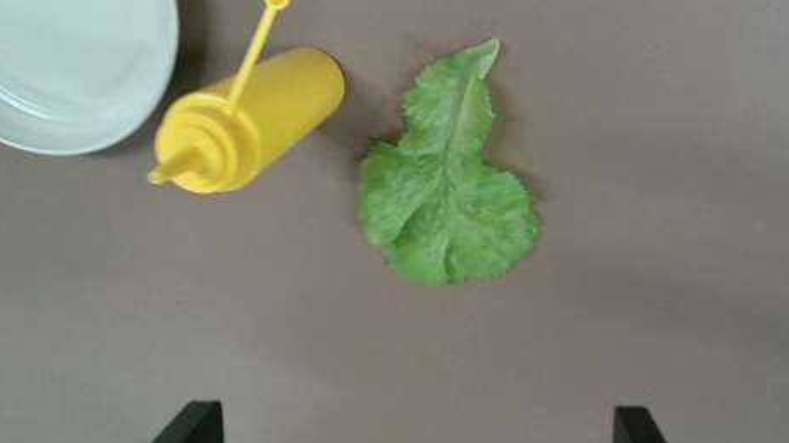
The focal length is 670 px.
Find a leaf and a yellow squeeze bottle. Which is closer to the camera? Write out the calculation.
Leaf: at (451, 218), depth: about 44.0 cm
Yellow squeeze bottle: at (220, 134), depth: about 28.8 cm
Compare the depths: 28.8 < 44.0
Closer: yellow squeeze bottle
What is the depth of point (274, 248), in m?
0.477
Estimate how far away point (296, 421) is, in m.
0.531
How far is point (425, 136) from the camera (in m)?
0.420
